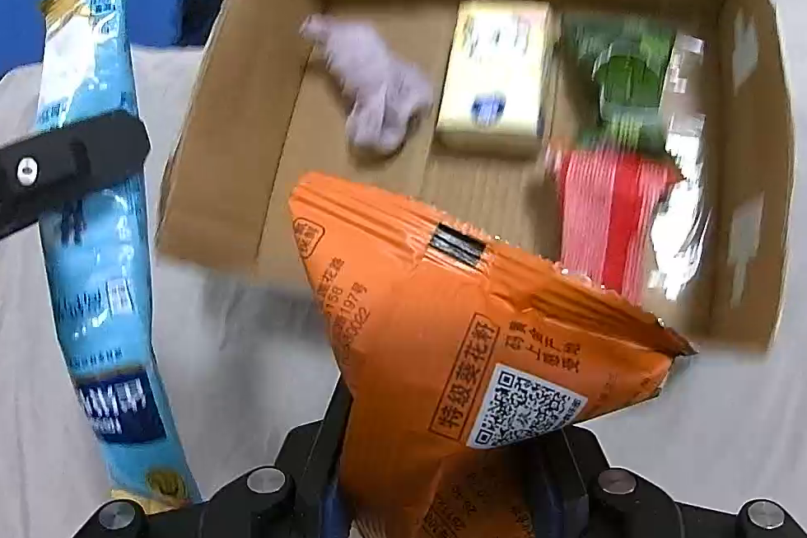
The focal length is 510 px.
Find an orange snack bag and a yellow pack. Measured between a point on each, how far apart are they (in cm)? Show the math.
Orange snack bag: at (468, 354), depth ~ 7.6 cm
Yellow pack: at (496, 81), depth ~ 30.5 cm
Offset across the image ~ 12.6 cm
Depth offset = 30.5 - 7.6 = 22.9 cm
Total distance = sqrt(offset across the image**2 + depth offset**2) = sqrt(12.6**2 + 22.9**2) = 26.1 cm
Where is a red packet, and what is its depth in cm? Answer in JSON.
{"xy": [607, 221], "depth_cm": 27.0}
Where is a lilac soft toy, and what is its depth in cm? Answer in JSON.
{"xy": [374, 90], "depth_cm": 32.3}
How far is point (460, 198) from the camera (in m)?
0.34
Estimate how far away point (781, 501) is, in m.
0.26
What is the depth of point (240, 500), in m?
0.07
